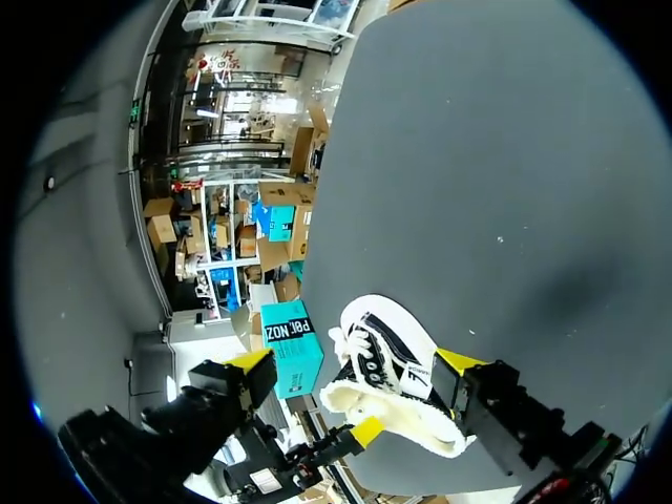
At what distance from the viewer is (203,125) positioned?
10.996 feet

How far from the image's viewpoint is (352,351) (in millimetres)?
244

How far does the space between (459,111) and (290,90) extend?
4.80 metres

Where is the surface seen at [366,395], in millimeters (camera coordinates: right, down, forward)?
(20, 164, 251)

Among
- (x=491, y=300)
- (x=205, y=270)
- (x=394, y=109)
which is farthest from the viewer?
(x=205, y=270)

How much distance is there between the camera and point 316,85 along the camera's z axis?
2.42m

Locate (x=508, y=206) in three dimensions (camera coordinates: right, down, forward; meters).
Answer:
(0.134, -0.053, 0.148)

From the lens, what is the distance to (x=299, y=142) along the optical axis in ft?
5.42

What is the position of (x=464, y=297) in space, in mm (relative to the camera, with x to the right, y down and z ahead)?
(114, 29, 200)

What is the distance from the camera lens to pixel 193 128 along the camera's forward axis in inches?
129.45

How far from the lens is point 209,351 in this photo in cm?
313.9

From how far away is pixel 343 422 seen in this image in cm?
52.9

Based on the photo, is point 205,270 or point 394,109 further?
point 205,270

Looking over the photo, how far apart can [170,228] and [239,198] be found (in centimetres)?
106.1

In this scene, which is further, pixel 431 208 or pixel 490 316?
pixel 431 208

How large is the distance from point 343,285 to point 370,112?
327 mm

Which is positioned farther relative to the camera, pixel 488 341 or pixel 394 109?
pixel 394 109

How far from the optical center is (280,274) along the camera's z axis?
309.5cm

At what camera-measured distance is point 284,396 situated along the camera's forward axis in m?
0.71

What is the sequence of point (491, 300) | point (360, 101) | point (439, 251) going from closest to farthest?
point (491, 300), point (439, 251), point (360, 101)

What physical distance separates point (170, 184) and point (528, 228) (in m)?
2.99

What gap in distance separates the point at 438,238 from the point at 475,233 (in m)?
0.05

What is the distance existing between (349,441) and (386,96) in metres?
0.45
